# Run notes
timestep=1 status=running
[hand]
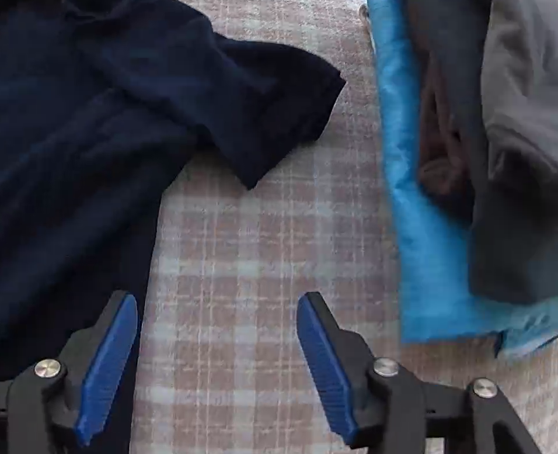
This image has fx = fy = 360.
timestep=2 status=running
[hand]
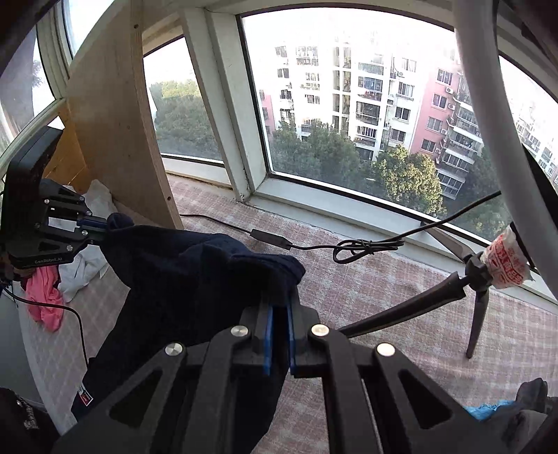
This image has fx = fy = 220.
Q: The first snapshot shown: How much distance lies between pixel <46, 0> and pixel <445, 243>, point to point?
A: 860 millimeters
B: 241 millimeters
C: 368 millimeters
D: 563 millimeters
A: C: 368 millimeters
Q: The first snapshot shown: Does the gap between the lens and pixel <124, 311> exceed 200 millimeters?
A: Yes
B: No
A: B: No
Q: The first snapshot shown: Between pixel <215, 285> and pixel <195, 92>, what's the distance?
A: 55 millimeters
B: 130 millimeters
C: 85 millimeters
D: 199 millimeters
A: B: 130 millimeters
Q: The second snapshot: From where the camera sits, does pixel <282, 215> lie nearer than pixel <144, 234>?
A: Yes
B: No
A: B: No
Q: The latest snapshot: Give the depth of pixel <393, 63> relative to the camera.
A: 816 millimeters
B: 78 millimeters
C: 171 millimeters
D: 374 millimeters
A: C: 171 millimeters
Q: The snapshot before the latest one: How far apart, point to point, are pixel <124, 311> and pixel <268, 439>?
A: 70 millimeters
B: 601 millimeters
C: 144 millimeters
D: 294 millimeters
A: C: 144 millimeters
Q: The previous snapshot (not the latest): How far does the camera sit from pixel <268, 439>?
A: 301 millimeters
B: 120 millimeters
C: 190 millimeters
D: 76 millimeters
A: C: 190 millimeters
